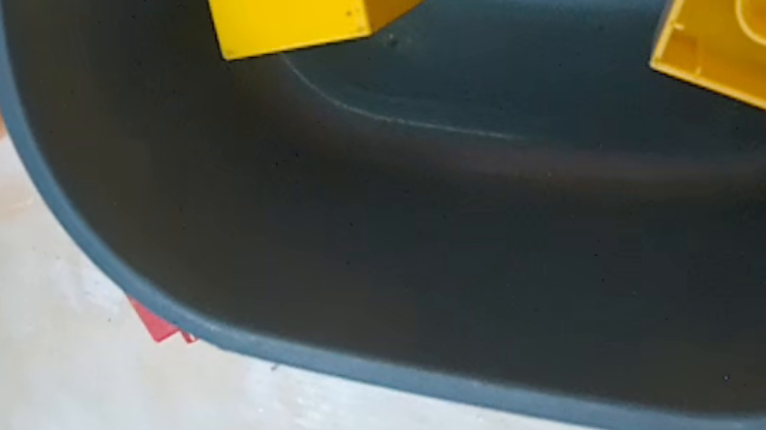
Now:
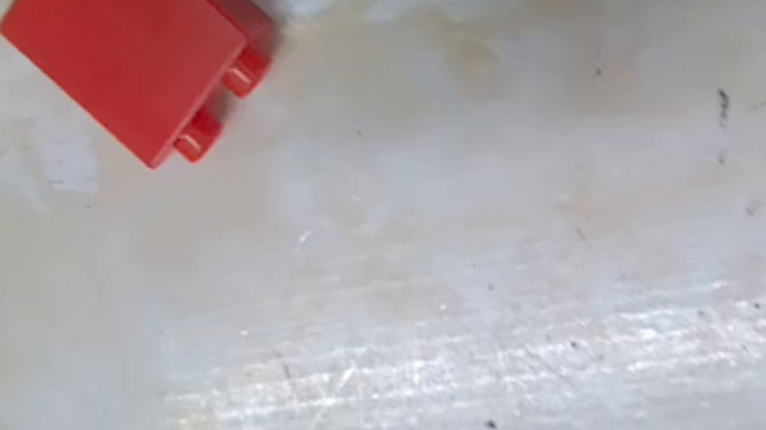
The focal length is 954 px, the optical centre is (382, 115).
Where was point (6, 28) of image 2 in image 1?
hidden
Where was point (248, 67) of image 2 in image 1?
hidden
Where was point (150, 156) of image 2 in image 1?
[157, 335]
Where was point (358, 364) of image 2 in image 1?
out of view
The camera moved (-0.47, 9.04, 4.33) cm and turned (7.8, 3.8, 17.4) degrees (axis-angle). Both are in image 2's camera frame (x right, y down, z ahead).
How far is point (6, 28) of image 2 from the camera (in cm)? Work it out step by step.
In image 1: hidden, so can't triangulate
Depth ≈ 17.5 cm
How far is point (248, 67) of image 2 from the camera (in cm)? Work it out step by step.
In image 1: hidden, so can't triangulate
Depth ≈ 17.4 cm
